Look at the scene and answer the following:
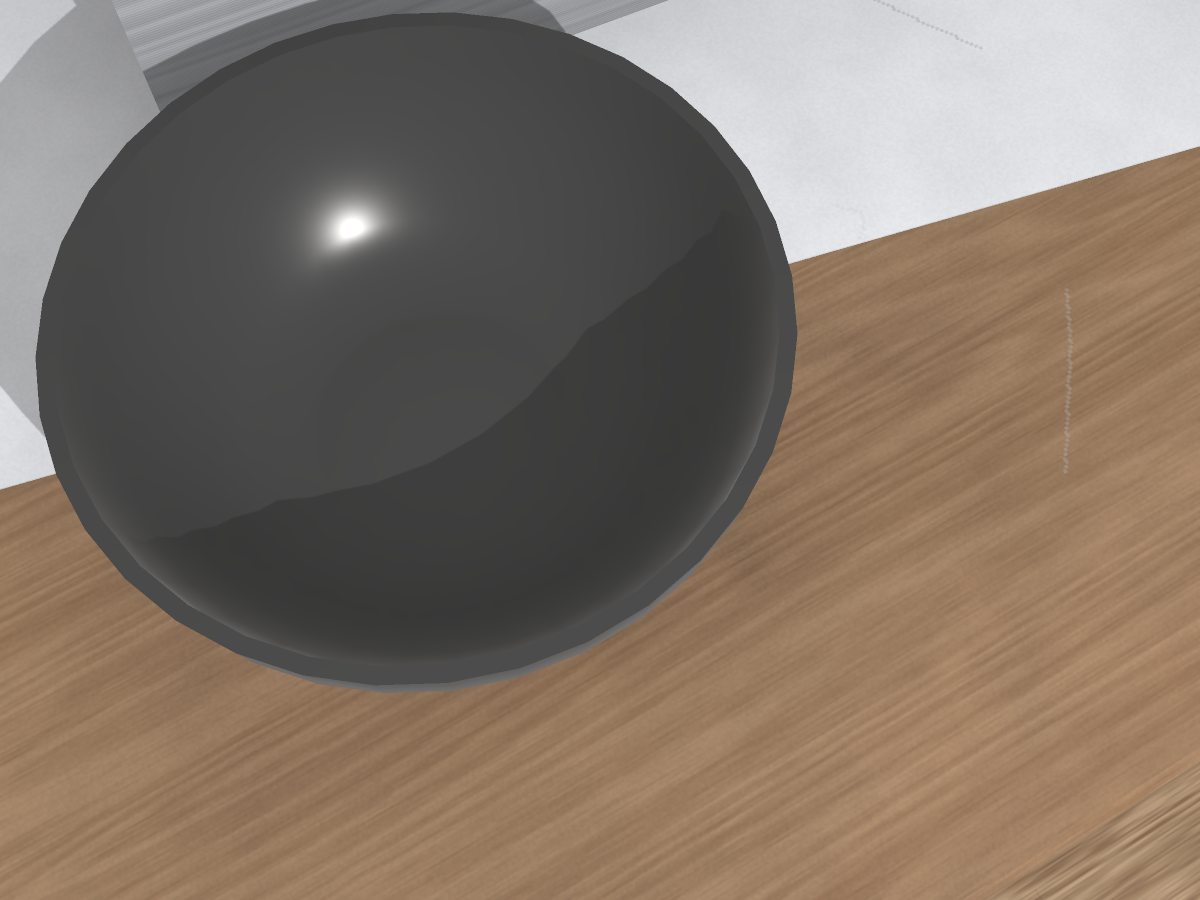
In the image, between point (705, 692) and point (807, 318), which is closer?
point (705, 692)

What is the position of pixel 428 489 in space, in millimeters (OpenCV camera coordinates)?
(-32, 7, 298)

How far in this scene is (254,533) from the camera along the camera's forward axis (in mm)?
288

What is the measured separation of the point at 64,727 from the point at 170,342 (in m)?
0.073

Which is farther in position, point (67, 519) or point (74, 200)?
point (74, 200)

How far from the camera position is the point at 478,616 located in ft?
0.922

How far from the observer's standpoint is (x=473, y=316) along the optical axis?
31.3 centimetres

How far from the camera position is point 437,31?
0.289 meters

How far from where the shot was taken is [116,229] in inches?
10.99

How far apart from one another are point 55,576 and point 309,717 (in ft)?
0.186

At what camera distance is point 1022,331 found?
0.316m

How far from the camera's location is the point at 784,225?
32.6cm

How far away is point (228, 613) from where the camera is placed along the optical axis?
0.262 metres

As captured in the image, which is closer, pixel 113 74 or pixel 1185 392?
pixel 1185 392

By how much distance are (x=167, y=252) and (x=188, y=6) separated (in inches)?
1.79

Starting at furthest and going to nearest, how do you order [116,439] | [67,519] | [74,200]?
[74,200] → [67,519] → [116,439]

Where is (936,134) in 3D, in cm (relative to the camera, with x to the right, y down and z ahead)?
(7.2, -6.7, 33.5)

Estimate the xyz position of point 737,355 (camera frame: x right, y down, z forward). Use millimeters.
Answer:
(25, -17, 282)

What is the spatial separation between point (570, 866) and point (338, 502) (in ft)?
0.263

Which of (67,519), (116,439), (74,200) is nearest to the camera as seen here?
(116,439)

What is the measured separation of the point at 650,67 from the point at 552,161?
5.0 centimetres

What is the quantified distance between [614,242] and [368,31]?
0.199 feet

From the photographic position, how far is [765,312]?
0.891 feet
